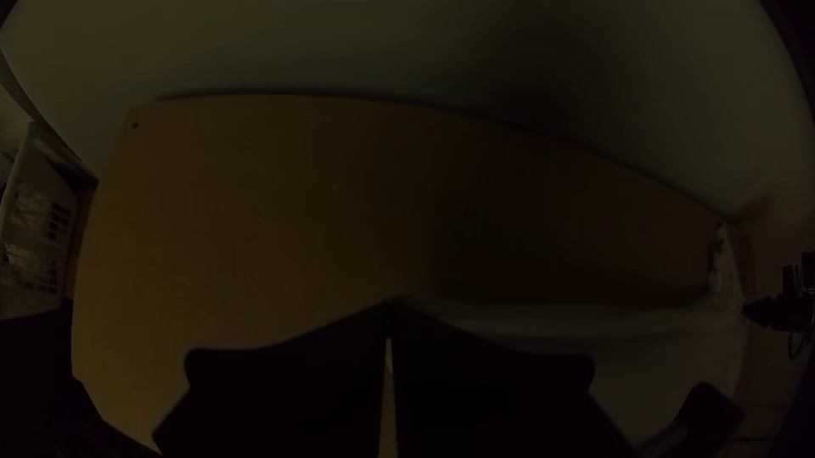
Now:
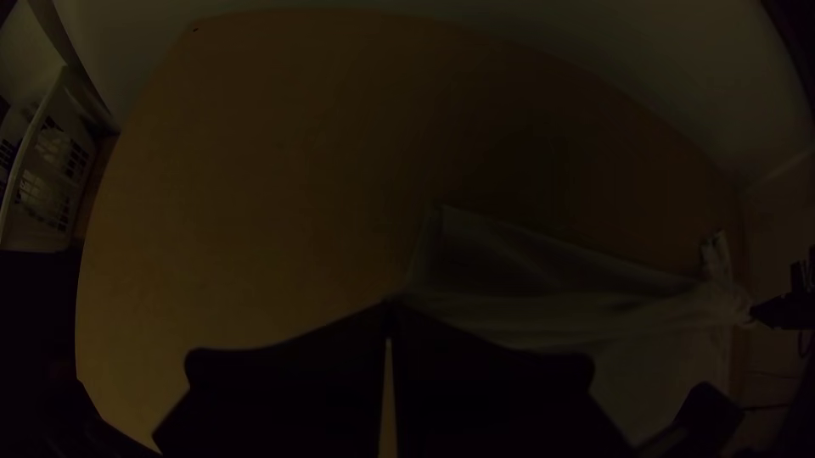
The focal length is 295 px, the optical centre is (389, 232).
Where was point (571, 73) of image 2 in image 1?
[620, 178]
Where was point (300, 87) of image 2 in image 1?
[258, 270]
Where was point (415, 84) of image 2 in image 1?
[419, 261]
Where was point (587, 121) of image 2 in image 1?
[630, 261]
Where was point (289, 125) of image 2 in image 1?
[250, 338]
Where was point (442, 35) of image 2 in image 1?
[462, 143]
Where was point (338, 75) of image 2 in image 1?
[307, 247]
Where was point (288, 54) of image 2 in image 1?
[238, 197]
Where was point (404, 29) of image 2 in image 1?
[406, 136]
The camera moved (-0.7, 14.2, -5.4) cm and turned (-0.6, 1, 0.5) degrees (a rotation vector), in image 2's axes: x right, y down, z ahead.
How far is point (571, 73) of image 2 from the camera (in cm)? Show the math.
In image 1: (620, 178)
Lens distortion: too large to triangulate
Depth ≈ 27.1 cm
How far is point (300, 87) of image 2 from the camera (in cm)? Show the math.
In image 1: (258, 270)
Lens distortion: too large to triangulate
Depth ≈ 21.4 cm
